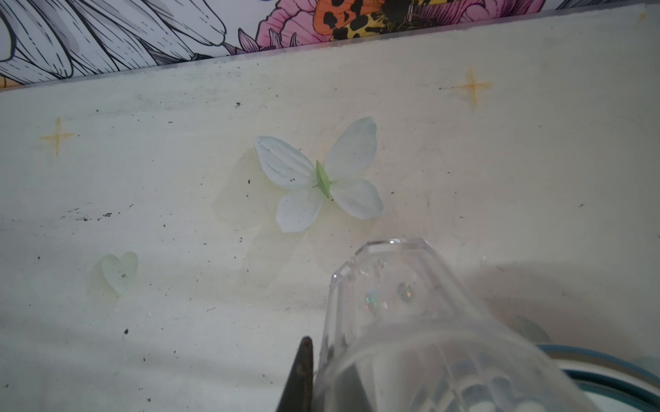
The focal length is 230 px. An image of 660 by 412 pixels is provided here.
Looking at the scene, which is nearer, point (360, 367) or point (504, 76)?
point (360, 367)

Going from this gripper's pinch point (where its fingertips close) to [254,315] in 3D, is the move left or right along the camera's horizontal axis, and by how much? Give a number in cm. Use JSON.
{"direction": "left", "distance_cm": 5.5}

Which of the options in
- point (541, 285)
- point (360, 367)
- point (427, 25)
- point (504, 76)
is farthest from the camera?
point (427, 25)

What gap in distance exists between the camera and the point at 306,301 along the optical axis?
185 millimetres

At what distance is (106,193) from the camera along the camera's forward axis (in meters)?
0.207

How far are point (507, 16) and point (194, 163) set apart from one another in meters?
0.314

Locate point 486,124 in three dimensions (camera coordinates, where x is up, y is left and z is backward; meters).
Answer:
(0.073, -0.136, -0.191)

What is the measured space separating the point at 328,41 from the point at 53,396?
1.254 ft

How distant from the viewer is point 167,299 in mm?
192

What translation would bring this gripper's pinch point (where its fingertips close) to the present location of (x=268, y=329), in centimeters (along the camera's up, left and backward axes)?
(-3.3, 4.3, -9.0)

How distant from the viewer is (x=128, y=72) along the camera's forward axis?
0.222 meters

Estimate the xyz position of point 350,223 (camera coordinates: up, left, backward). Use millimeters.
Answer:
(-4, -22, -189)

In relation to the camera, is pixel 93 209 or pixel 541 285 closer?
pixel 541 285

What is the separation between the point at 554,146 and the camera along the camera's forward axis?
0.610 ft

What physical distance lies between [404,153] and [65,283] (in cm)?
31.0

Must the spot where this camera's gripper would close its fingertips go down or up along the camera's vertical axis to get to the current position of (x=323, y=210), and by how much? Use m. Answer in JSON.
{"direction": "up", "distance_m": 0.056}

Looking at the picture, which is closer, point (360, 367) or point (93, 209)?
point (360, 367)

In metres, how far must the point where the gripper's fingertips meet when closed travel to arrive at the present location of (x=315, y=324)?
0.092

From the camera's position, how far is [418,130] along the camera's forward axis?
195mm

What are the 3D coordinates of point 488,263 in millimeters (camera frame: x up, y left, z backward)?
(-33, -128, -179)

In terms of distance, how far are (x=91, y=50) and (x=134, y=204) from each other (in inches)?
5.74

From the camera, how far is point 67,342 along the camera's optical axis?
0.194m

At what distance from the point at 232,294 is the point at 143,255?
8.6cm

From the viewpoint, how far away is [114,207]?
20.5cm

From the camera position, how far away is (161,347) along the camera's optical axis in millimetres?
188

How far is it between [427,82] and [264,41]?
158 millimetres

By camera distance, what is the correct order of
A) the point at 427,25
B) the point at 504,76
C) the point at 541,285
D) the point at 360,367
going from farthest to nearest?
the point at 427,25 → the point at 504,76 → the point at 541,285 → the point at 360,367
